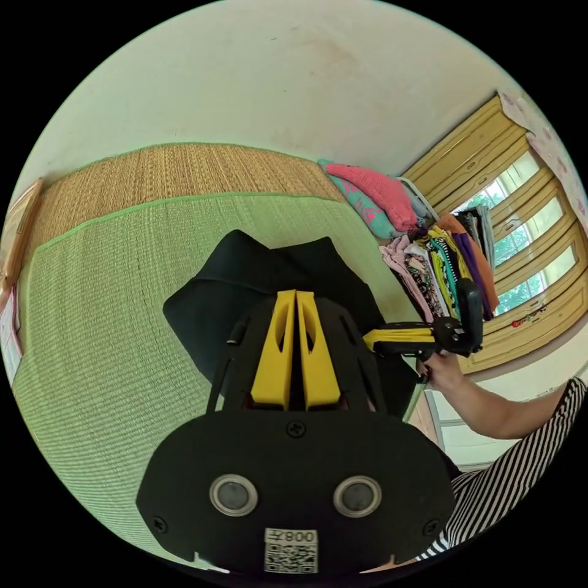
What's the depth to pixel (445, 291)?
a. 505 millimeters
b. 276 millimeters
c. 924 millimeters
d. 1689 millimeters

a

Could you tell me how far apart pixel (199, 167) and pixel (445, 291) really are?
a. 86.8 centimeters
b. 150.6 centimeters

a

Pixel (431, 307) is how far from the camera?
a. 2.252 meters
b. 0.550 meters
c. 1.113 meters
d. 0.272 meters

b

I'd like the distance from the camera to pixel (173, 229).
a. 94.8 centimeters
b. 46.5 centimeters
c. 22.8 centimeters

c

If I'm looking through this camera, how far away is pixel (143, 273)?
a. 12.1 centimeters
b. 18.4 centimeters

b

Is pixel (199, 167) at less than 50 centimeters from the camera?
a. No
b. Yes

b

